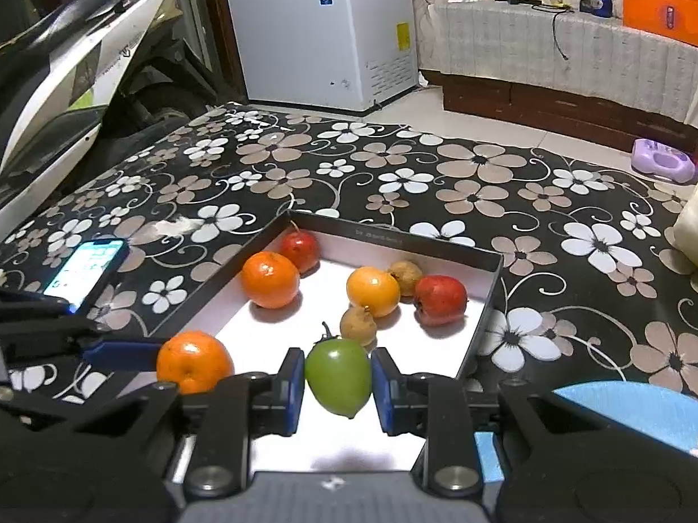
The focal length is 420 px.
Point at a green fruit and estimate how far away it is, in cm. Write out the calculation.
Position in the image: (339, 372)
Opposite edges: (316, 399), (365, 350)
Apparent span = √((365 − 316)² + (399 − 350)²) = 69 px
True span ≈ 2.3 cm
Depth = focal length × true span ÷ apparent span = 420 × 2.3 ÷ 69 = 14.0 cm
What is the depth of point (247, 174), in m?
0.499
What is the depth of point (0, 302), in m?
0.147
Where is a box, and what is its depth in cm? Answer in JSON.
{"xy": [257, 337], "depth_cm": 28.4}
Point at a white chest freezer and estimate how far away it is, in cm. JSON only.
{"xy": [320, 11], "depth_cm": 163.2}
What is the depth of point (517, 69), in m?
1.468
